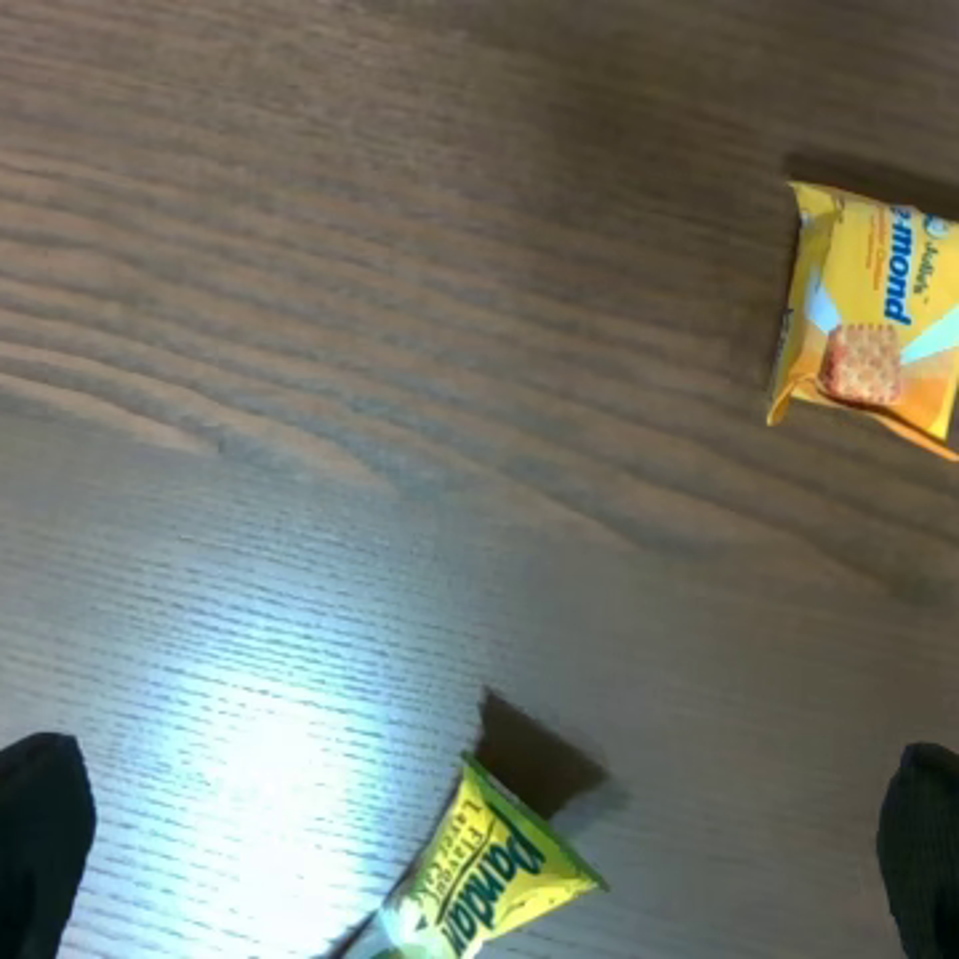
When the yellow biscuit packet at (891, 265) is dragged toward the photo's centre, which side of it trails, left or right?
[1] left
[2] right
2
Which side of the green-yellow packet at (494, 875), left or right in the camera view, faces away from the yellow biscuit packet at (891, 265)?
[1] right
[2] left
2
